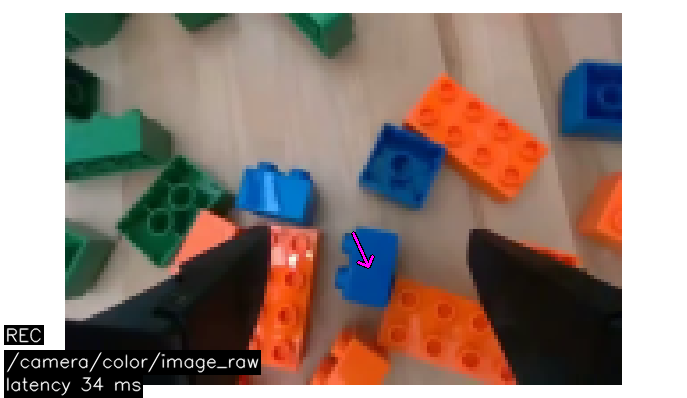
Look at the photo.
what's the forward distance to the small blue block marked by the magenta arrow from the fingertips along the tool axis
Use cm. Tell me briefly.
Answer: Estimated 4 cm.
